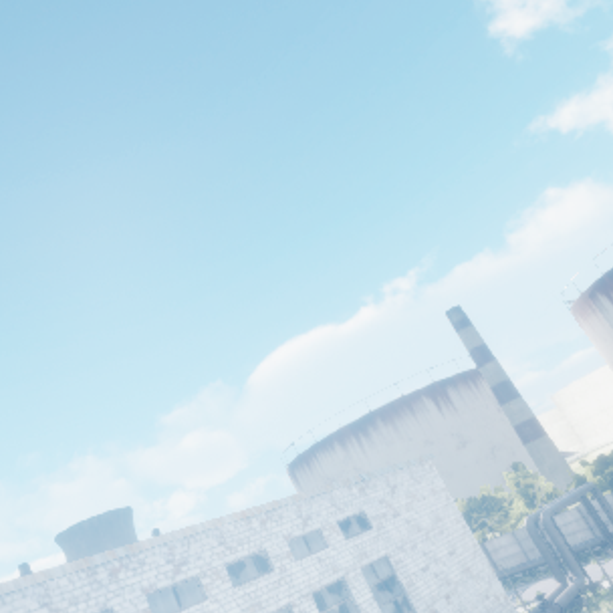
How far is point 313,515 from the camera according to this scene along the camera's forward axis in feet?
107

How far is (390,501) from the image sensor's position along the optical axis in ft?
127

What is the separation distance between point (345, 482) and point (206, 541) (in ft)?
37.8

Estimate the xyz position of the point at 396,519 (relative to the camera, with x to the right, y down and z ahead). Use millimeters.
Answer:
(4822, 12700, 38013)

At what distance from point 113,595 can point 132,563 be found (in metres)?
1.55

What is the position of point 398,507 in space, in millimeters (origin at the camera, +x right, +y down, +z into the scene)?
(5037, 12266, 38938)

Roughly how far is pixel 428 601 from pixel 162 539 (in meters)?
17.9

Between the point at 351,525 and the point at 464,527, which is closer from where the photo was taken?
the point at 351,525

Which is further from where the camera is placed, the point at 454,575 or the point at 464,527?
the point at 464,527

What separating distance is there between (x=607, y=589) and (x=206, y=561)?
26.2 meters

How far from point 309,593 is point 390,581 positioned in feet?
26.4

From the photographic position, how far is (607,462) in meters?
58.3

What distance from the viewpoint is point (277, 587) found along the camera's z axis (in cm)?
2775

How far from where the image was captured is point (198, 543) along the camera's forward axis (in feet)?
84.9

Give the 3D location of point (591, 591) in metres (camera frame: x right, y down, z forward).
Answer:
(16.51, 17.59, 41.28)

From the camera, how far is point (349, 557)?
32788 millimetres

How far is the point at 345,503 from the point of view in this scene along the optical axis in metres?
35.3

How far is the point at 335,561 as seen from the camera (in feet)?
104

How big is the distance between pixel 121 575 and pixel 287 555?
945cm

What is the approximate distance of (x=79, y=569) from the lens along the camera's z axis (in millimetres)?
20733
